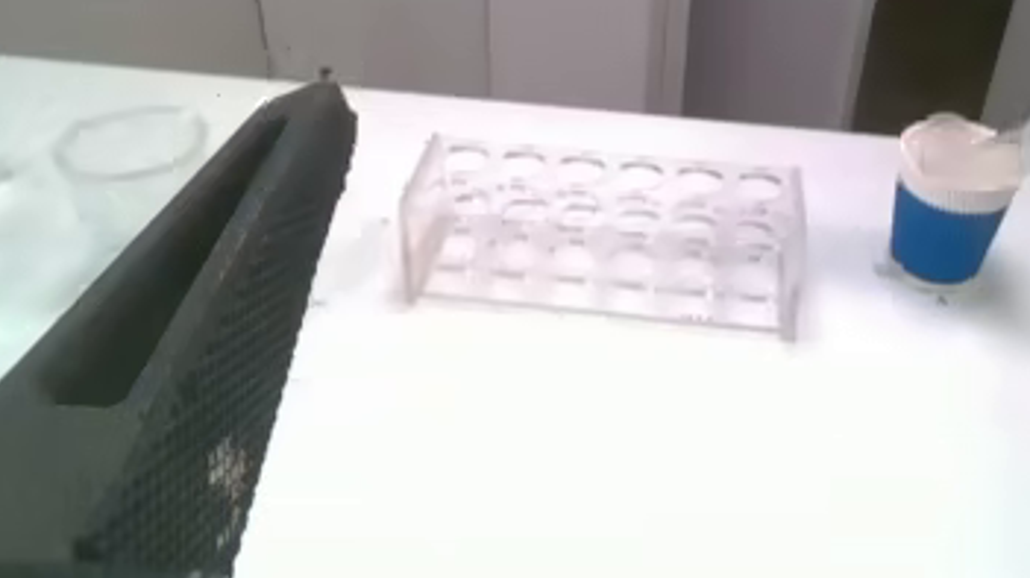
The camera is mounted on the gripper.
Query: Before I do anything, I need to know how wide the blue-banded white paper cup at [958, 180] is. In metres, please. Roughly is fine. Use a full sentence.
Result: The width across the blue-banded white paper cup at [958, 180] works out to 0.07 m.
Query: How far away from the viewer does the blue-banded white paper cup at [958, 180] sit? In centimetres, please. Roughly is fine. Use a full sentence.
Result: The blue-banded white paper cup at [958, 180] lies at roughly 57 cm from the camera.
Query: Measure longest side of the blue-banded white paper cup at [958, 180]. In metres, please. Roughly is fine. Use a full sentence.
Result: Judging from the image, the blue-banded white paper cup at [958, 180] is about 0.10 m long.
